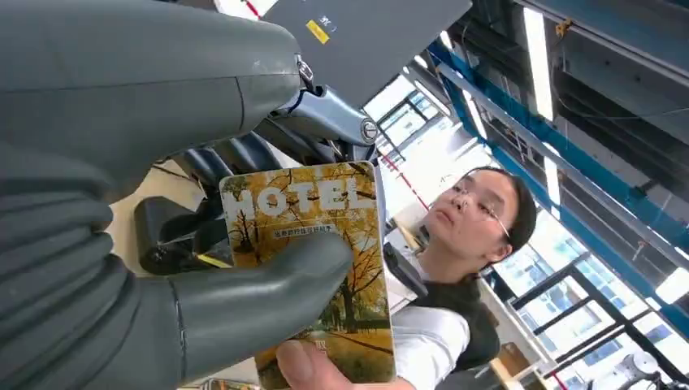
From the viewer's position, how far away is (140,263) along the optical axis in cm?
46.4

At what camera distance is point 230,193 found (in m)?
0.130

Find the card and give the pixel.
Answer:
(367, 284)
